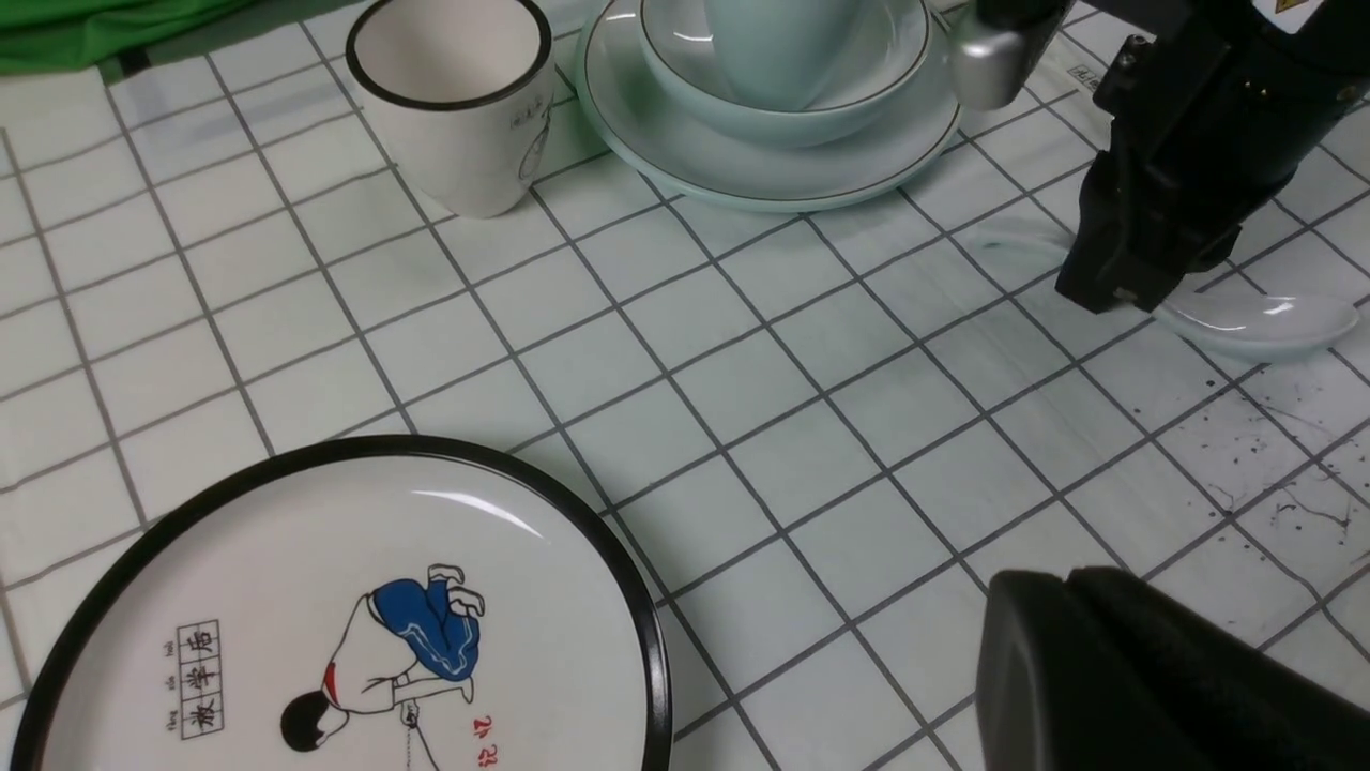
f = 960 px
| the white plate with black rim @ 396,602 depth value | 0.321 m |
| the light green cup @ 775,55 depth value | 0.401 m |
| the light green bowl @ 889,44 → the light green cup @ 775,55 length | 0.063 m |
